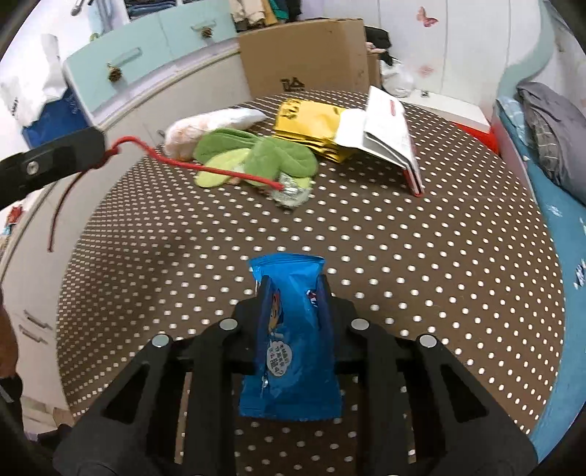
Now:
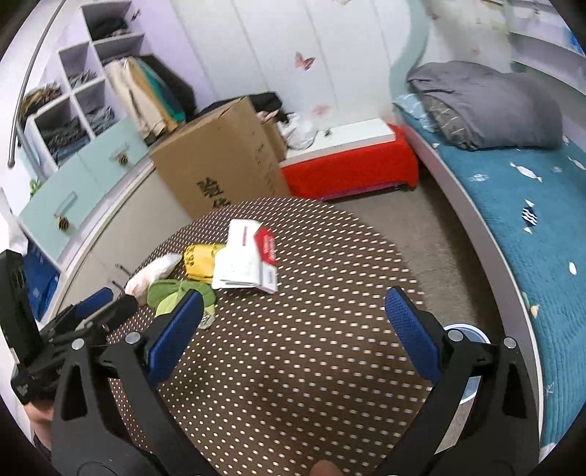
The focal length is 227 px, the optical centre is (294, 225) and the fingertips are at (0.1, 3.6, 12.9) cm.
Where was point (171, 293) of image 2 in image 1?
[240, 147]
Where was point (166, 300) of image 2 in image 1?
[226, 155]
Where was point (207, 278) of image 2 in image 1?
[311, 140]
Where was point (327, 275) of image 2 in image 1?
[483, 203]
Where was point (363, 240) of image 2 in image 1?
[514, 187]
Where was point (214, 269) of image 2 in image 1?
[336, 127]
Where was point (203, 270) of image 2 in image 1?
[308, 129]
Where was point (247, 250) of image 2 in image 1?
[398, 122]
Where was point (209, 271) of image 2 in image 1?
[320, 131]
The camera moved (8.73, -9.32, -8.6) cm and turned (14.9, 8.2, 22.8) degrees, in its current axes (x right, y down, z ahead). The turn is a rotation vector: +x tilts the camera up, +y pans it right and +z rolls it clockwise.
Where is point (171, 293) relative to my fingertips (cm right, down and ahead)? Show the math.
In image 1: (240, 147)
Lens distortion: too large to triangulate
Depth by eye: about 30.0 cm
Right of the camera: about -18.9 cm
Down from the camera: about 10.4 cm
From the fingertips = (right, down, depth) - fingertips = (-18.9, 10.4, 30.0) - (0.1, 3.6, 12.9) = (-19.0, 6.8, 17.1) cm
Would closing now pinch that exact spot? no
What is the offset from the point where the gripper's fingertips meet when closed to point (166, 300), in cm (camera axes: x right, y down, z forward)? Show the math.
In image 1: (226, 155)
Lens distortion: too large to triangulate
Depth by eye: about 29.0 cm
Right of the camera: about -19.5 cm
Down from the camera: about 11.4 cm
From the fingertips = (right, down, depth) - fingertips = (-19.5, 11.4, 29.0) - (0.1, 3.6, 12.9) = (-19.6, 7.8, 16.1) cm
Would closing now pinch that exact spot? no
